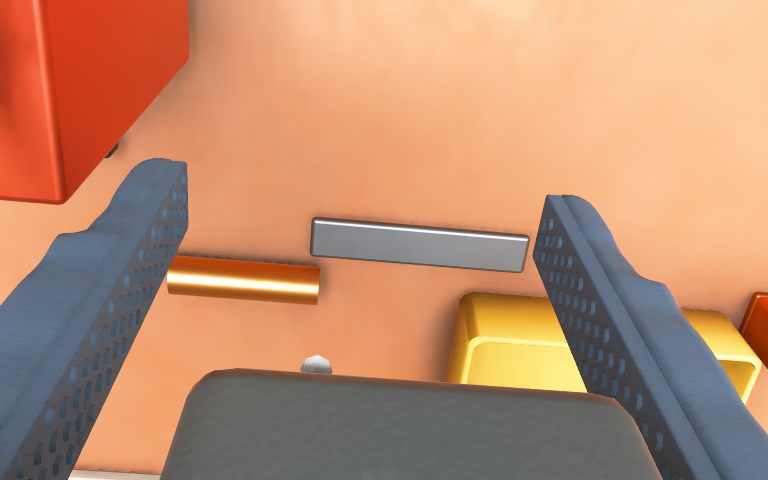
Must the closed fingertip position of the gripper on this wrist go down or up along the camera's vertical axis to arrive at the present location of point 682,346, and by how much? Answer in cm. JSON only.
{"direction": "down", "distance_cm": 2.4}

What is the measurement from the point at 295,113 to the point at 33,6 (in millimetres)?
148

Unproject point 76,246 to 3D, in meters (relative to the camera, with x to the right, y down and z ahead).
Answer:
(-0.052, 0.001, 0.123)

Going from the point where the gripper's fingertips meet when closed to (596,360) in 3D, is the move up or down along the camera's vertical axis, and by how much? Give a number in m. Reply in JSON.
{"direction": "down", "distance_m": 0.028}

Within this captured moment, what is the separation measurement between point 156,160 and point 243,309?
164 mm

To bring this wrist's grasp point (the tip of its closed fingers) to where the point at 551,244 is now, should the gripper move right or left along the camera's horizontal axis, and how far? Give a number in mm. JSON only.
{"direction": "right", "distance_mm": 40}

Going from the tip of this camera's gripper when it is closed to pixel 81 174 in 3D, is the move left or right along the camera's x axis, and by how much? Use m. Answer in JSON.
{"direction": "left", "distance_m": 0.061}

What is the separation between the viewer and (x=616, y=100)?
0.900 ft

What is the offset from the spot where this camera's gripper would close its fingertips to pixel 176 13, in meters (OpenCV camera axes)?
(-0.061, -0.064, 0.058)

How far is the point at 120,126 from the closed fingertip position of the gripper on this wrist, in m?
0.065

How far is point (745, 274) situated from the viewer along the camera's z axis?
312mm

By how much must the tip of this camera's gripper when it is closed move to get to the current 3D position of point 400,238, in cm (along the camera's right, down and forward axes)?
(1.1, 0.6, 12.7)

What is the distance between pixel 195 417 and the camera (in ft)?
0.150

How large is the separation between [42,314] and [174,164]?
0.061 meters

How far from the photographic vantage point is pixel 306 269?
29.7cm

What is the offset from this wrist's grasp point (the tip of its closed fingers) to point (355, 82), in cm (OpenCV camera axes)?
(-0.6, -5.1, 10.1)

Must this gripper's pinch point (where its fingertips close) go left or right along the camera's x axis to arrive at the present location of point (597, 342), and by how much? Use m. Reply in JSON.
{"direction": "right", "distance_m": 0.042}

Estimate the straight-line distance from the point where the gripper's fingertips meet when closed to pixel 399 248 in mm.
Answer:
130

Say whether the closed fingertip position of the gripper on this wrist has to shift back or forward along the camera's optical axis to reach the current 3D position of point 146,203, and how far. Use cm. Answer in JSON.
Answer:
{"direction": "back", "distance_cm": 2.7}

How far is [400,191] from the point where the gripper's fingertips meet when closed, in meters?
0.123
